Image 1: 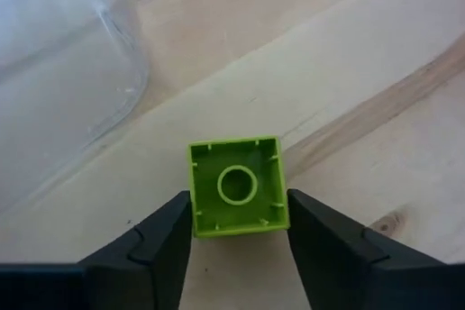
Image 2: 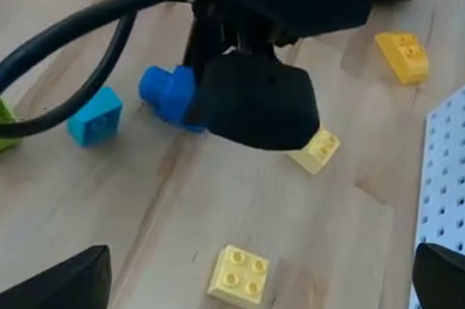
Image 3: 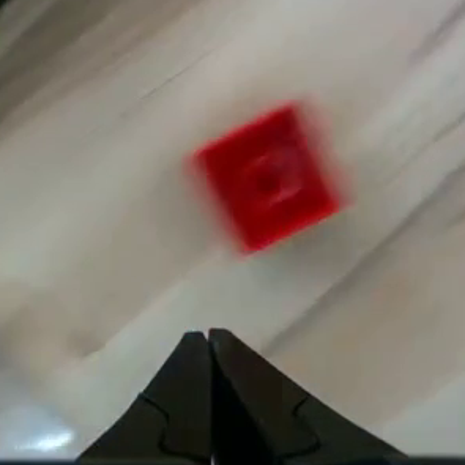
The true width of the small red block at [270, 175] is 3 cm.
